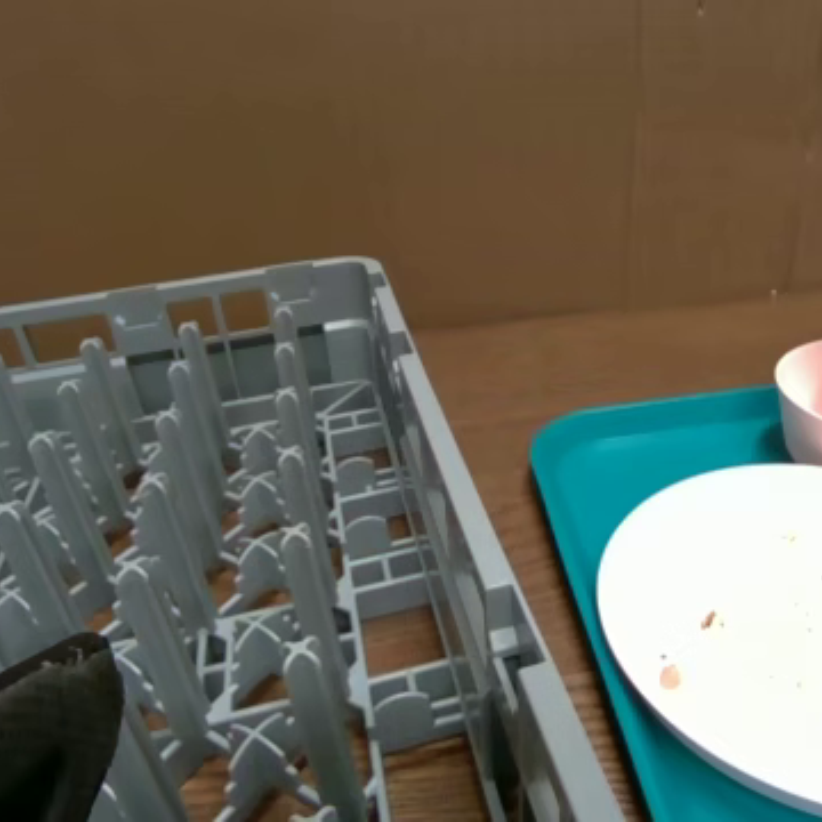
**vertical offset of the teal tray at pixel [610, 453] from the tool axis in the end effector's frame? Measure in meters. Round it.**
0.14 m down

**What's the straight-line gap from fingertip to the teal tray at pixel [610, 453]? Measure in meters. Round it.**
approx. 0.35 m

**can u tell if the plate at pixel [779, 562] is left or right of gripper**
right

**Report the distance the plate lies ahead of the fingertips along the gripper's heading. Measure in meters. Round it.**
approx. 0.20 m

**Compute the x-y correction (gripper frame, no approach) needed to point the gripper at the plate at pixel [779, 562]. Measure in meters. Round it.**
0.14 m right, 0.14 m down

